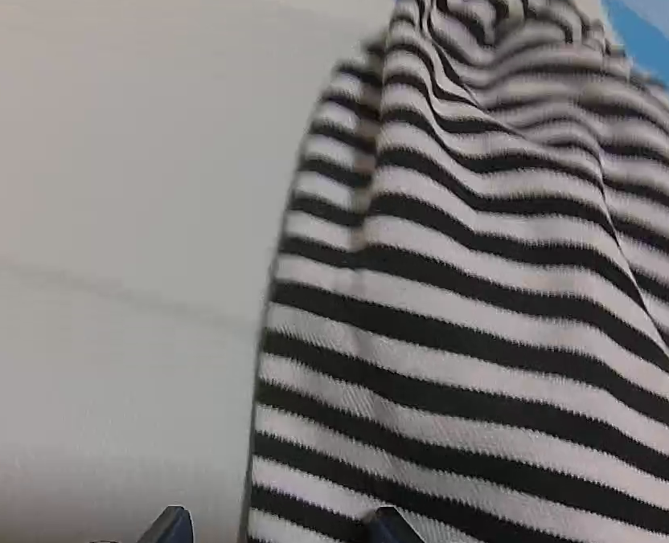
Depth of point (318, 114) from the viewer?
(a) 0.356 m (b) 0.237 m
(b) 0.237 m

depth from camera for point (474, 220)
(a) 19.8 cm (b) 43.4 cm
(a) 19.8 cm

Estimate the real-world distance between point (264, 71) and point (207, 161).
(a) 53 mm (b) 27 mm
(a) 53 mm

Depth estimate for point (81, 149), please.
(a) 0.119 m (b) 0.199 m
(b) 0.199 m

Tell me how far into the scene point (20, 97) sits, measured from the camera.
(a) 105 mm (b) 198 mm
(b) 198 mm

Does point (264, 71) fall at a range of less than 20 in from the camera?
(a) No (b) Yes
(b) Yes

